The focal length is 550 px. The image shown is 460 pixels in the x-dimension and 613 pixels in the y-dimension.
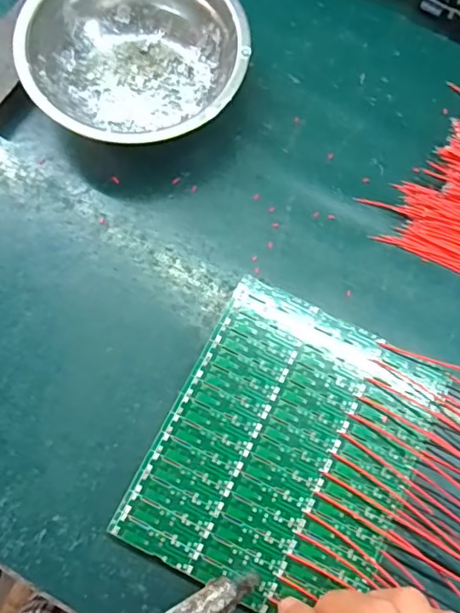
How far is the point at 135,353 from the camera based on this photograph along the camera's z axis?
309 mm

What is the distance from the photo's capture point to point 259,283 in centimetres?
31.6

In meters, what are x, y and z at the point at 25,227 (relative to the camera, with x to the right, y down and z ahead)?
(-0.118, -0.046, 0.327)

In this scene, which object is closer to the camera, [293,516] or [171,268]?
[293,516]

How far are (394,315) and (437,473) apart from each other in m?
0.089

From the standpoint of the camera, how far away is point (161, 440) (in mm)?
282

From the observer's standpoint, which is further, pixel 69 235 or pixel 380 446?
pixel 69 235

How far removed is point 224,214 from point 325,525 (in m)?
0.183

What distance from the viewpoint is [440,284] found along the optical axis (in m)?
0.320

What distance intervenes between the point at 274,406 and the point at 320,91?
0.674ft

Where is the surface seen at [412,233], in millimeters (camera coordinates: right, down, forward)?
(108, -43, 325)

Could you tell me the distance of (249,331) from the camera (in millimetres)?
299

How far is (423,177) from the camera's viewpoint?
33.7 cm

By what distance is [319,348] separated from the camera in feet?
0.974

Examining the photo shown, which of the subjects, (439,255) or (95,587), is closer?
(95,587)

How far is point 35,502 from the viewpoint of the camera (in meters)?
0.285

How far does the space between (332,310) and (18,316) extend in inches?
6.96

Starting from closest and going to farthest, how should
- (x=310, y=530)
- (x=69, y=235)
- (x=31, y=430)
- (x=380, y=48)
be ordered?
(x=310, y=530)
(x=31, y=430)
(x=69, y=235)
(x=380, y=48)

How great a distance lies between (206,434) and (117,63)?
24.1cm

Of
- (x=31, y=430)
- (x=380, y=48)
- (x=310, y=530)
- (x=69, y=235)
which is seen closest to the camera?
(x=310, y=530)

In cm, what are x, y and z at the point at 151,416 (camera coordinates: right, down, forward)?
(-4.2, 5.9, 29.9)

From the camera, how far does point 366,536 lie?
26.8 cm
